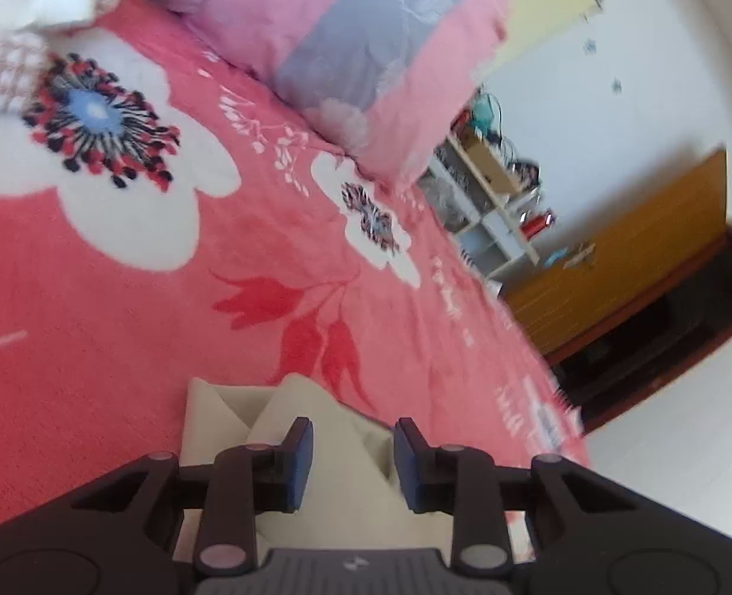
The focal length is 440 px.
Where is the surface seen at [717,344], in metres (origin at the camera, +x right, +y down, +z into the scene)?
(1.819, 0.205, 1.741)

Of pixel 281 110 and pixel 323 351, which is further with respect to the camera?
pixel 281 110

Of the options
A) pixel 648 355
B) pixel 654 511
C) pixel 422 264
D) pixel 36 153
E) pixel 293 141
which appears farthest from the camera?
pixel 648 355

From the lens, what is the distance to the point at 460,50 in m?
0.560

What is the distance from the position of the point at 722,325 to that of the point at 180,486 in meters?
2.776

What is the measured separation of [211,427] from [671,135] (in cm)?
290.3

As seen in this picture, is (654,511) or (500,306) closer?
(654,511)

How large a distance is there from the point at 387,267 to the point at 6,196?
0.434m

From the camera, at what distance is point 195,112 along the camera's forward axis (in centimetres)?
34.6

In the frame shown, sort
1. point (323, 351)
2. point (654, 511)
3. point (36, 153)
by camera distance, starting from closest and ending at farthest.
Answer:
1. point (654, 511)
2. point (36, 153)
3. point (323, 351)

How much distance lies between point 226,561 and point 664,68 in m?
2.942

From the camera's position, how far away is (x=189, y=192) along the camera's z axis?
0.275 m

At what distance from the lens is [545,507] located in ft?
0.248

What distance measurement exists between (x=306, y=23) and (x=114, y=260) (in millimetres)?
412

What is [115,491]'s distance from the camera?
7.3 cm

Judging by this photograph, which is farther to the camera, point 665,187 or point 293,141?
point 665,187

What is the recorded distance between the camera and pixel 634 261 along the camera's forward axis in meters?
2.216

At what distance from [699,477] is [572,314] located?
4.078 feet

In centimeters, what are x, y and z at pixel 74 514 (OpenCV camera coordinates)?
(-5.0, 3.7, 5.7)

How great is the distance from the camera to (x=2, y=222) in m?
0.141

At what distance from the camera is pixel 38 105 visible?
190mm

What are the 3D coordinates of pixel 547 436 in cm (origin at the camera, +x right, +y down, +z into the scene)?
(33.0, 24.6, 72.6)

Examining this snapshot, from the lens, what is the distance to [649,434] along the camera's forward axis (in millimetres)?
1720
